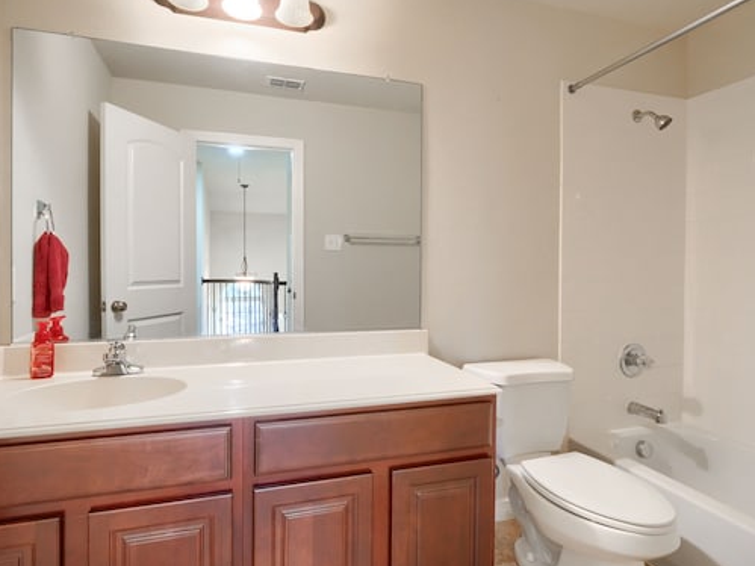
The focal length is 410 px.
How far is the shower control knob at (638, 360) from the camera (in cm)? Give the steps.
Opposite edges: (618, 361), (654, 361)
Physical size: about 18.4 cm
Size in the image = 654 - 618 = 36 px
Distance from the camera = focal length * physical size / size in the image = 410 * 18.4 / 36 = 209.6 cm
